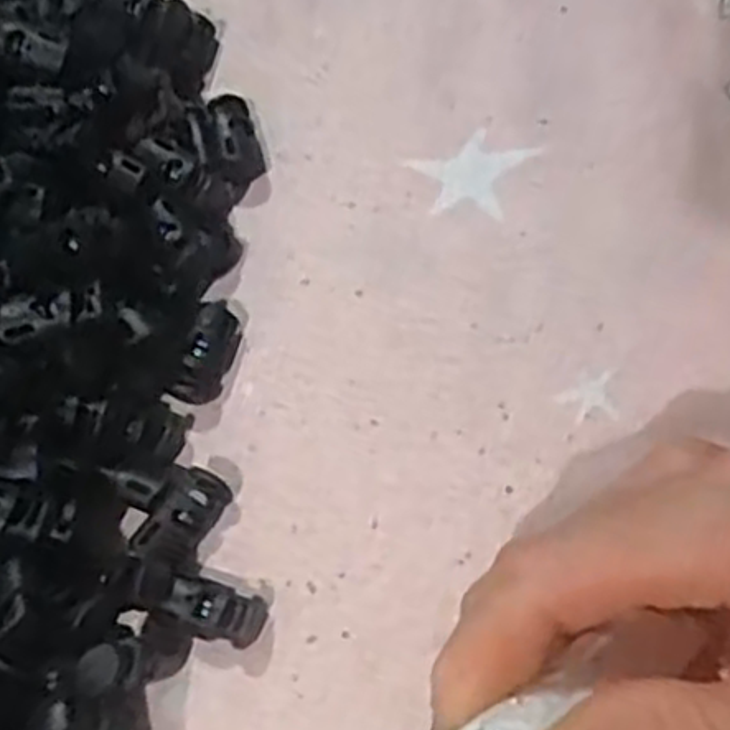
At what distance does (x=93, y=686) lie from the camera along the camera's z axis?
0.253 metres

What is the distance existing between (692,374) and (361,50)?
0.152m

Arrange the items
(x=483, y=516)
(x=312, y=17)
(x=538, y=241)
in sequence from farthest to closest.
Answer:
(x=312, y=17)
(x=538, y=241)
(x=483, y=516)

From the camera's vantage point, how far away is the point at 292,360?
30.3 centimetres

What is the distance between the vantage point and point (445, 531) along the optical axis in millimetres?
275

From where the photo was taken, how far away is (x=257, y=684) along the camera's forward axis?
0.268 metres

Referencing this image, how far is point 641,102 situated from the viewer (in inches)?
12.37

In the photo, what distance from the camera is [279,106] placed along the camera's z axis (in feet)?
1.115

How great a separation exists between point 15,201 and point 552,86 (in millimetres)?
158

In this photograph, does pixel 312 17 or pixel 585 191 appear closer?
pixel 585 191

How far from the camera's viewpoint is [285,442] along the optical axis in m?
0.293

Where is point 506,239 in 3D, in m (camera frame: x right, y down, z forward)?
(0.042, -0.037, 0.309)

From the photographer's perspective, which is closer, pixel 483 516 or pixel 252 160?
pixel 483 516

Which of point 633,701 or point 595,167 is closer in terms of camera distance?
point 633,701

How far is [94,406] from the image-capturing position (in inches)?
11.29

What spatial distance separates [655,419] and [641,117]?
96 mm

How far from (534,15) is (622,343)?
0.395ft

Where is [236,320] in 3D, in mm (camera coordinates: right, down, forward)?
(-35, -13, 309)

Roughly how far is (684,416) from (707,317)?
0.100 feet

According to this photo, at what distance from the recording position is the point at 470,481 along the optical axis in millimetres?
279

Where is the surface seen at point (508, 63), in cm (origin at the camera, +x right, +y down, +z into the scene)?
(4.6, -9.6, 33.4)

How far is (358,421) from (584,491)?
0.210ft

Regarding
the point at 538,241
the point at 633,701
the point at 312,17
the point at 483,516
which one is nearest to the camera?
the point at 633,701
